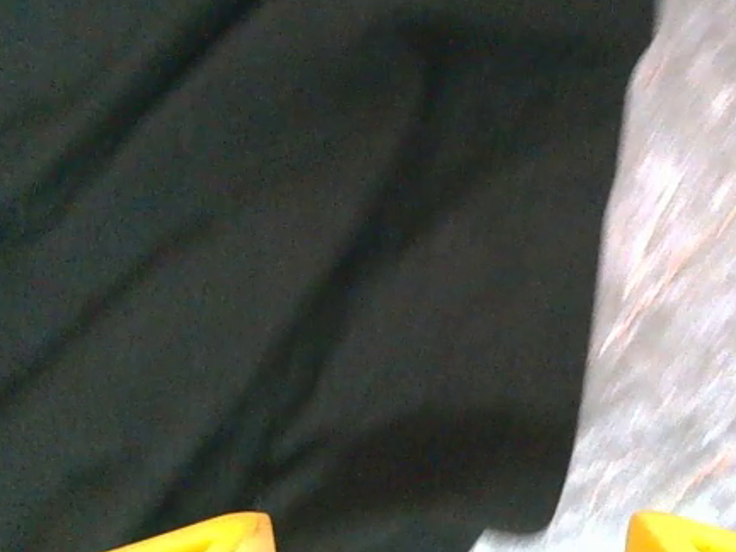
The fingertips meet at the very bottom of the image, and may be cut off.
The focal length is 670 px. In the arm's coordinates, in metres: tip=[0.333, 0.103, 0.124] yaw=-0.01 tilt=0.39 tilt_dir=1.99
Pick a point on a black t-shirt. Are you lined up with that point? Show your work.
Black t-shirt: pixel (256, 161)
Where the gripper would land: (508, 374)
Offset right in the image: about -0.077 m
Offset up in the image: about 0.064 m
Image right, in the arm's axes = (cos(yaw), sin(yaw)) = (cos(-0.01), sin(-0.01)) = (1.000, -0.010)
Image up, in the arm's axes = (-sin(yaw), cos(yaw)) = (0.010, 1.000)
Move = offset right * image right + offset up * image up = -0.077 * (1.000, -0.010) + 0.064 * (0.010, 1.000) = (-0.076, 0.065) m
Goal = tip + move = (0.333, 0.103) + (-0.076, 0.065) = (0.257, 0.168) m
Length of the move = sqrt((-0.076)^2 + 0.065^2) = 0.100 m
Lined up (within 0.02 m)? 0.100 >= 0.02, so no
